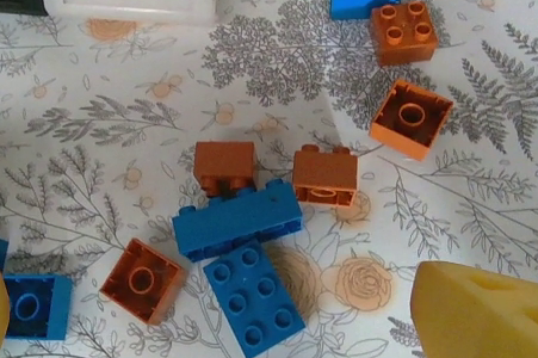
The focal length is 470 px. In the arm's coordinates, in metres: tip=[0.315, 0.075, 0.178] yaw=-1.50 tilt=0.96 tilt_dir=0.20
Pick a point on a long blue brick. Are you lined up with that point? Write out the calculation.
Long blue brick: pixel (237, 222)
Going straight down, the gripper lands at: (266, 333)
Gap right in the image ≈ -0.009 m
Gap up in the image ≈ 0.050 m
Image right, in the arm's axes = (cos(yaw), sin(yaw)) = (cos(-1.50), sin(-1.50)) = (0.071, -0.997)
Image up, in the arm's axes = (-sin(yaw), cos(yaw)) = (0.997, 0.071)
Move = gap right × image right + gap up × image up = -0.009 × (0.071, -0.997) + 0.050 × (0.997, 0.071) = (0.049, 0.013) m
Target = tip + move = (0.315, 0.075) + (0.049, 0.013) = (0.364, 0.088) m
Length of the move = √(0.049² + 0.013²) = 0.051 m
Lined up (within 0.02 m)? 0.051 ≥ 0.02, so no
